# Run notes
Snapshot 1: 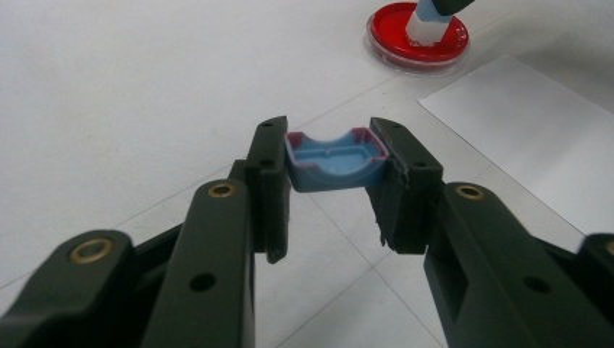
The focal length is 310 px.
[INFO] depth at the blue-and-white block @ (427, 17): 0.212 m
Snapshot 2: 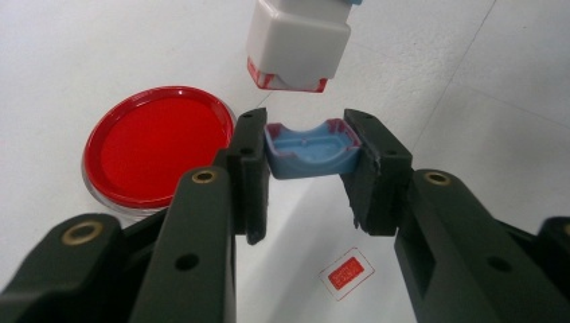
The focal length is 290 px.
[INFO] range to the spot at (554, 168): 0.153 m
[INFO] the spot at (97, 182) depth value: 0.134 m
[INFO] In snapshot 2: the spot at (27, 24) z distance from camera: 0.228 m
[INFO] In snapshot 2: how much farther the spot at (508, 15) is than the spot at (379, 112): 0.057 m
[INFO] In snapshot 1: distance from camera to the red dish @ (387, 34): 0.238 m
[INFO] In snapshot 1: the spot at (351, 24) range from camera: 0.266 m
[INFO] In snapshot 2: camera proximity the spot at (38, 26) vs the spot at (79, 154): the spot at (79, 154)
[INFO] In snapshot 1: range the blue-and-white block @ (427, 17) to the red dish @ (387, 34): 0.033 m
